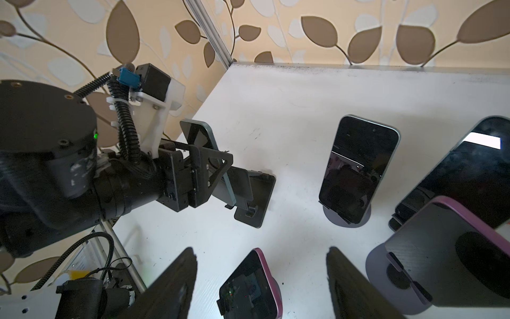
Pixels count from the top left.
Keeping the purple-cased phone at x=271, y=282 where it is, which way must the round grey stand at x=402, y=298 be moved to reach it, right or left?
Left
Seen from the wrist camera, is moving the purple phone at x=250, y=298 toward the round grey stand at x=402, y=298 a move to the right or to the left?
Right
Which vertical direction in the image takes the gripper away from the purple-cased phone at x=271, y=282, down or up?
Up
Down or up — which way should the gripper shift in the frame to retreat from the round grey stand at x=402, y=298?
Up
